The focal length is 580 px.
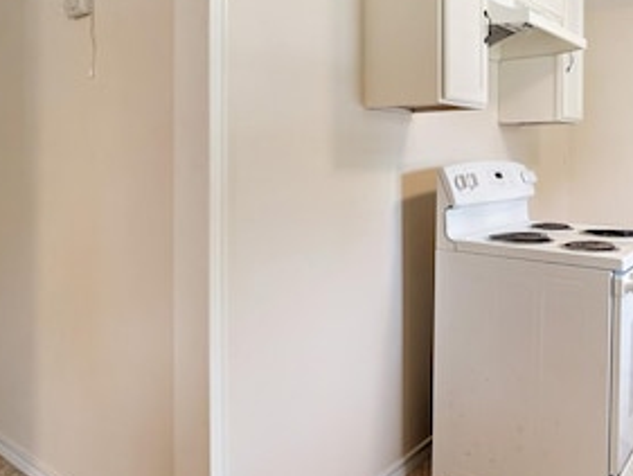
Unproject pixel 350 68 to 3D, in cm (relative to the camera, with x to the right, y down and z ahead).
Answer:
(12, -58, 190)

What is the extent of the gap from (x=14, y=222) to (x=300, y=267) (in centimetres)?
132

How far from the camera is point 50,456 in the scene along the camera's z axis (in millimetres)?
2461

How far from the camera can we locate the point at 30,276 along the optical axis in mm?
2451

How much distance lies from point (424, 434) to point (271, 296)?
1.15m

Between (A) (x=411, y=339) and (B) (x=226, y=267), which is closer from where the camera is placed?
(B) (x=226, y=267)

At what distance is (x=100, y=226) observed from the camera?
206cm

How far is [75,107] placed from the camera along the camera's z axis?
2.10 metres

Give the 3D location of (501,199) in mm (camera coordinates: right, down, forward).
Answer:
(801, -170, 2387)

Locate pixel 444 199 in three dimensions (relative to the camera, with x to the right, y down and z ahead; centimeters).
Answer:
(50, -15, 214)

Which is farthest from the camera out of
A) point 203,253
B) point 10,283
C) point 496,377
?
point 10,283

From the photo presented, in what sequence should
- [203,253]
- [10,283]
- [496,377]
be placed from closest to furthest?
[203,253] → [496,377] → [10,283]

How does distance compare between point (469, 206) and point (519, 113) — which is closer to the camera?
point (469, 206)

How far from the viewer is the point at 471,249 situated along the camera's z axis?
81.4 inches

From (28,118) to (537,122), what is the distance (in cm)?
228

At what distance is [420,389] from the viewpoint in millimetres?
2447

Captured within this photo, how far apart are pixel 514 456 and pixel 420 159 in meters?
1.12

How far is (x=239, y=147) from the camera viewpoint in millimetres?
1628

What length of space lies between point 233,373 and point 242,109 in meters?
0.72

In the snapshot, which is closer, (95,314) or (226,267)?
(226,267)

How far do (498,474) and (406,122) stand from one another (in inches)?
51.0

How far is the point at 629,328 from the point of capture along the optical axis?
176cm

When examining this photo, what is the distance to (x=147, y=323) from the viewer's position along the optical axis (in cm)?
192
